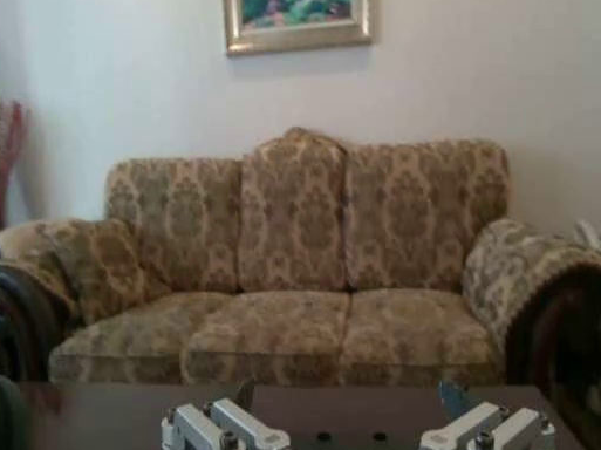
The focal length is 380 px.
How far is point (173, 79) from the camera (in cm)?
217.0
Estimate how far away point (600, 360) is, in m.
1.173
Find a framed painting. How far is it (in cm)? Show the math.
Location: (274, 12)
Endpoints: (225, 15), (370, 15)
Apparent size = 370 - 225 = 145 px
Actual size ≈ 78.7 cm
Distance from the camera = focal length · actual size / apparent size = 380 · 78.7 / 145 = 206.2 cm
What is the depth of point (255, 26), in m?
2.072
